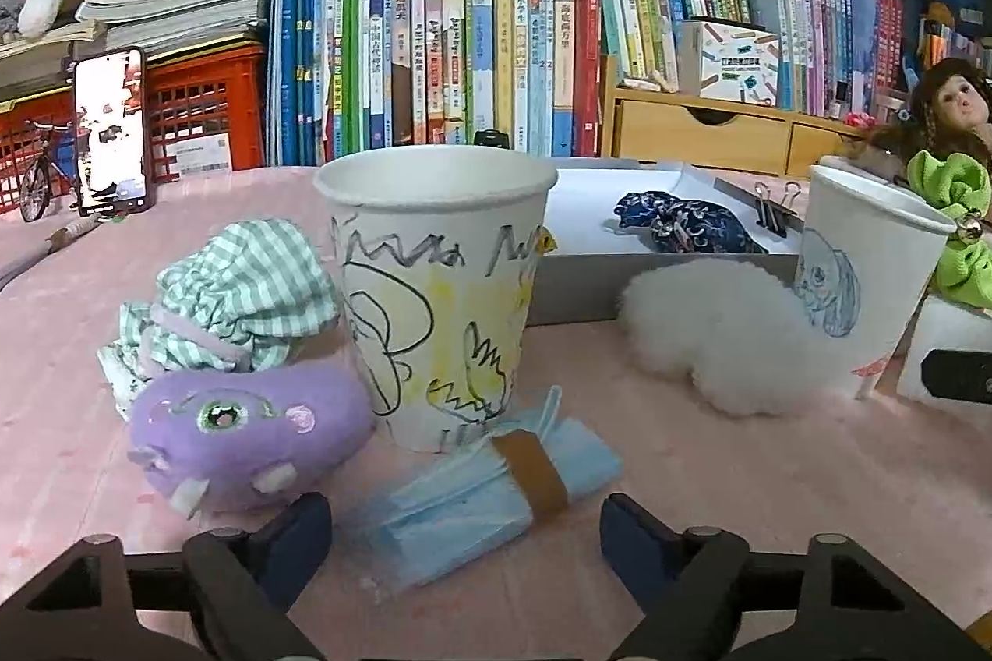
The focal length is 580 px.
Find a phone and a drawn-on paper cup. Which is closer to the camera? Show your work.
Phone: at (109, 129), depth ≈ 43.0 cm
Drawn-on paper cup: at (436, 292), depth ≈ 15.6 cm
Depths: 15.6 < 43.0
Answer: drawn-on paper cup
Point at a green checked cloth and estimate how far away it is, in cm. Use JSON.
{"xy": [241, 308], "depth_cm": 18.6}
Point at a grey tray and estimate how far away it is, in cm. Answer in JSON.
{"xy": [584, 277], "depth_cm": 25.5}
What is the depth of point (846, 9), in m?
0.557
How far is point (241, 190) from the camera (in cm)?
48.6
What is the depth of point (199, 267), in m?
0.196
